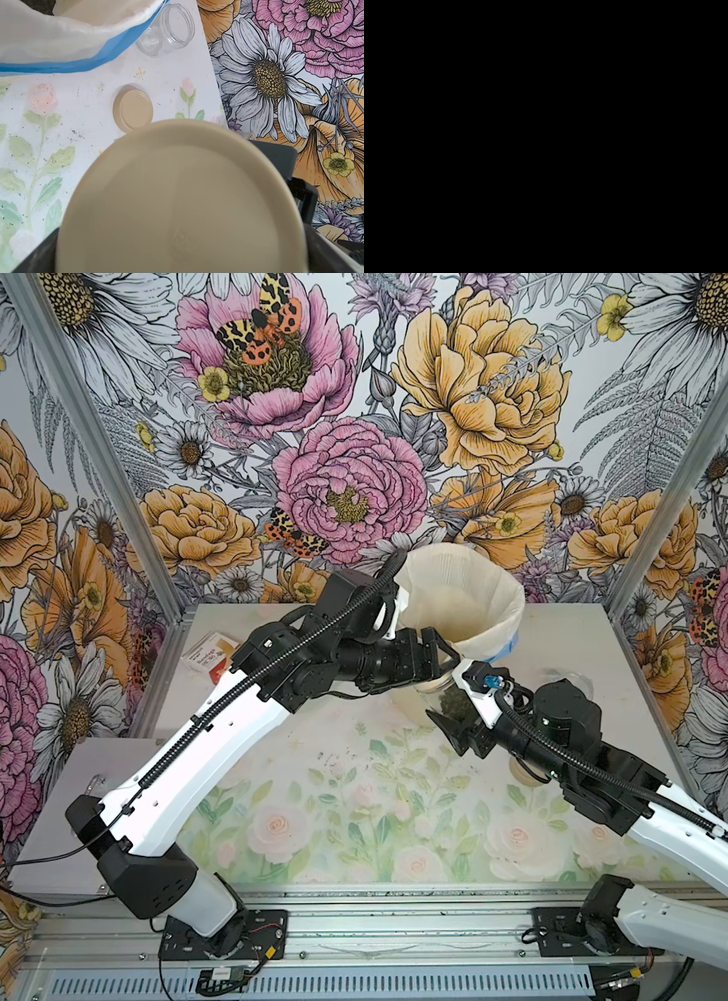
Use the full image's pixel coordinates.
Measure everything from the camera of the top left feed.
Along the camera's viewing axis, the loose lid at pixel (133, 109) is 0.499 m out.
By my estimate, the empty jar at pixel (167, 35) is 0.465 m from the camera.
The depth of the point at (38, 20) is 0.126 m.
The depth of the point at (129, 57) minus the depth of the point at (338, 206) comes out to -0.160 m.
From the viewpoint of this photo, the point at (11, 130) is 0.370 m away.
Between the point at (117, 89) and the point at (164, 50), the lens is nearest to the point at (117, 89).
